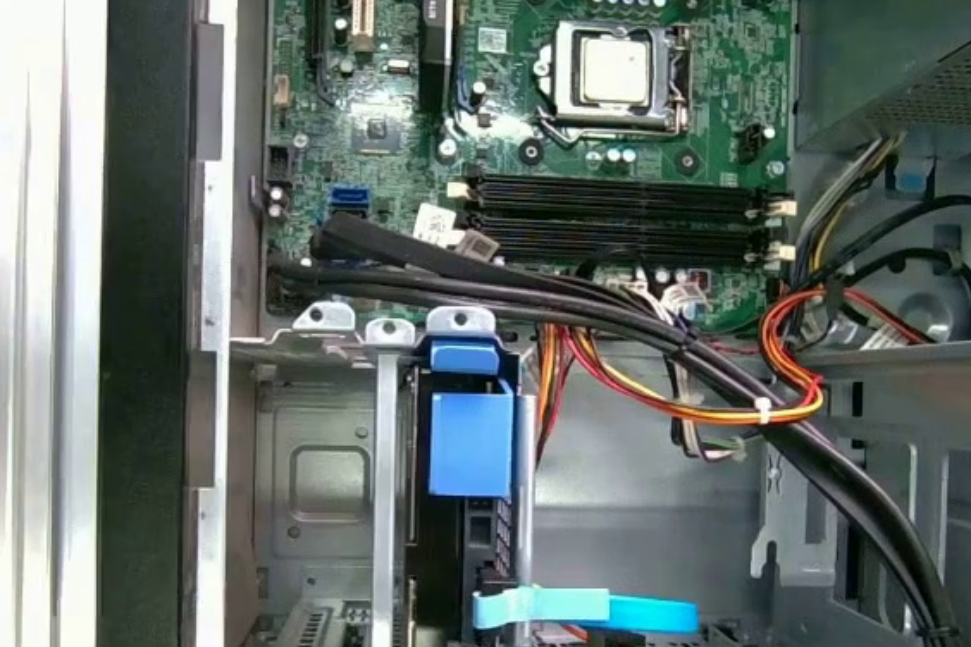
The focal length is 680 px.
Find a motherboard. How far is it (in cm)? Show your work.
Position in the image: (591, 129)
Endpoints: (266, 152), (787, 157)
Apparent size = sqrt((787 - 266)^2 + (157 - 152)^2) = 521 px
True size ≈ 24.6 cm
Distance = focal length * true size / apparent size = 680 * 24.6 / 521 = 32.1 cm
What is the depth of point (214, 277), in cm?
15.8
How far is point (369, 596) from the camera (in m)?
0.323
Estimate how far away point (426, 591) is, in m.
0.178
